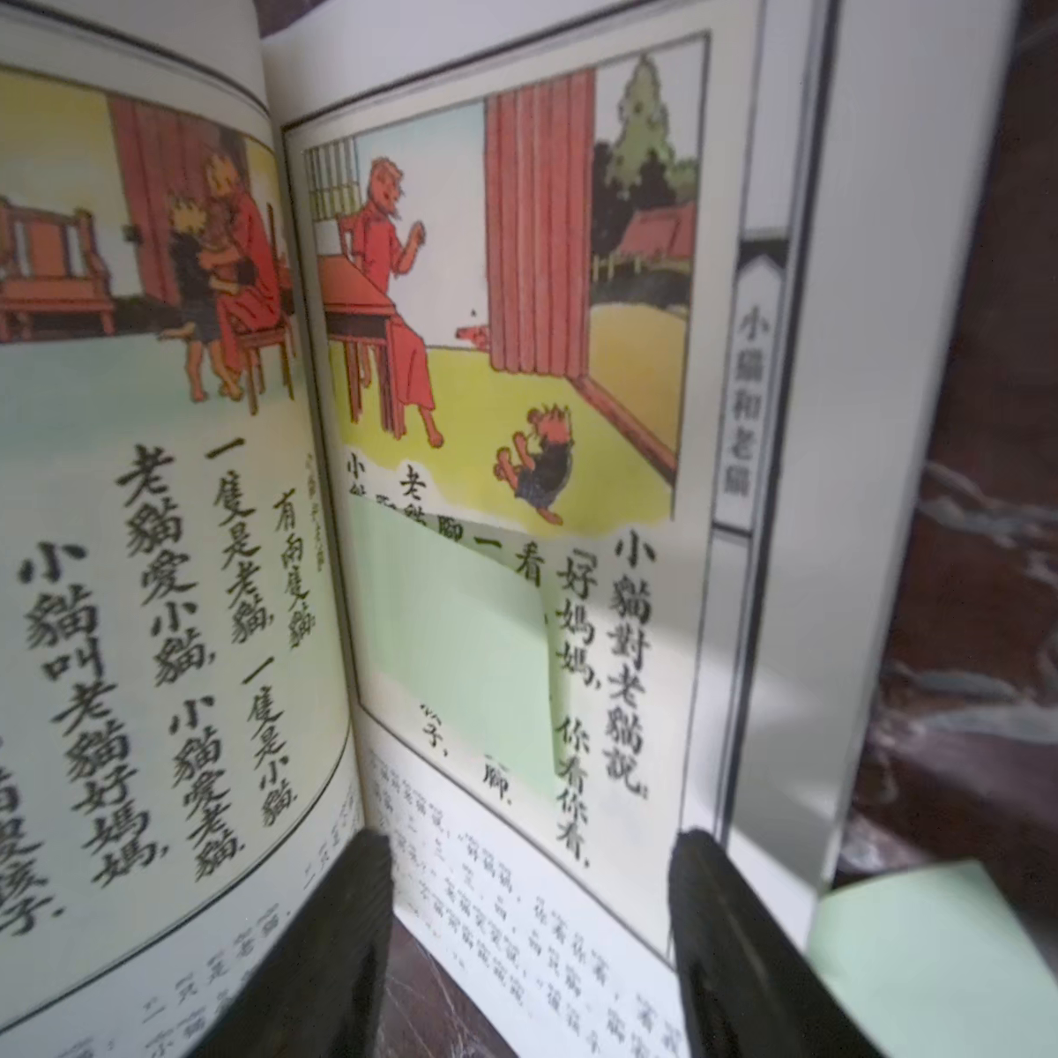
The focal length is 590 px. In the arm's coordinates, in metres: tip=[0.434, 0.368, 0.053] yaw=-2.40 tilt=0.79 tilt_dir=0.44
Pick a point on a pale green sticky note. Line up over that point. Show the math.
Pale green sticky note: pixel (920, 949)
Spot straight below the gripper: (652, 755)
Offset right in the picture ~ 0.048 m
Offset up in the picture ~ -0.011 m
Picture right, in the arm's axes = (cos(yaw), sin(yaw)) = (cos(-2.40), sin(-2.40)) = (-0.737, -0.675)
Picture up, in the arm's axes = (-sin(yaw), cos(yaw)) = (0.675, -0.737)
Move = offset right * picture right + offset up * picture up = 0.048 * (-0.737, -0.675) + (-0.011) * (0.675, -0.737) = (-0.043, -0.024) m
New position = tip + move = (0.434, 0.368) + (-0.043, -0.024) = (0.391, 0.344) m
Distance to move = sqrt((-0.043)**2 + (-0.024)**2) = 0.049 m
Lined up to begin with (within 0.02 m)? 0.049 >= 0.02, so no
